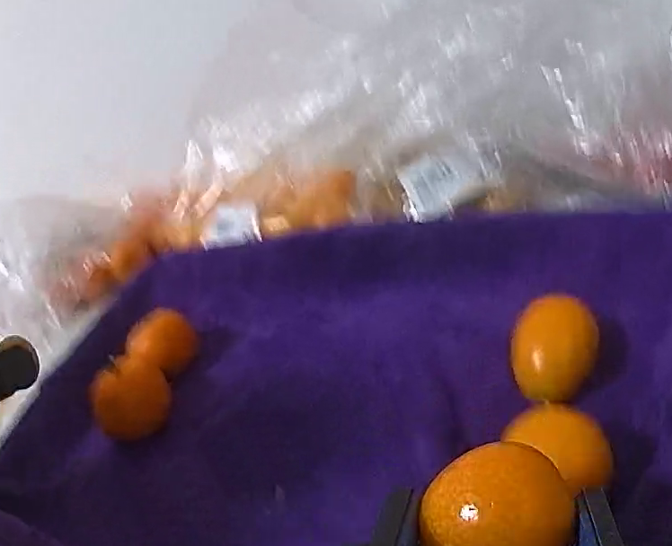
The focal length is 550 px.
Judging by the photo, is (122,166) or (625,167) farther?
(122,166)

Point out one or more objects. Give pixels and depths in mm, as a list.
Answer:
- orange kumquat [495,523]: 92 mm

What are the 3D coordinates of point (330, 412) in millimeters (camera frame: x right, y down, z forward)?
(-3, 58, 227)

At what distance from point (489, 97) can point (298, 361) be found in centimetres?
18.6

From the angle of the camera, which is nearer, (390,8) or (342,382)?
(342,382)

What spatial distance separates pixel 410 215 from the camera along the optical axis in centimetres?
30.7

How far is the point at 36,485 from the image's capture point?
253 millimetres

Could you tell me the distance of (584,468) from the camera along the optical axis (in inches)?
5.29

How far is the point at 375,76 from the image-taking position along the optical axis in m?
0.372

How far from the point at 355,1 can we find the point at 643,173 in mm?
240

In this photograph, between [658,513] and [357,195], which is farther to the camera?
[357,195]

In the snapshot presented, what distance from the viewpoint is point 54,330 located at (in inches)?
16.28

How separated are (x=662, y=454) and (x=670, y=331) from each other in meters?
0.059

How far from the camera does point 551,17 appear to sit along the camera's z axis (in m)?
0.284

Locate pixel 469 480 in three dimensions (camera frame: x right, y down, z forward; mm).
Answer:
(25, 40, 100)

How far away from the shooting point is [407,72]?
0.357 meters

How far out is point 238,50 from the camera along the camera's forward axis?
0.401 meters

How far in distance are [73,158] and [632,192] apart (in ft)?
1.815
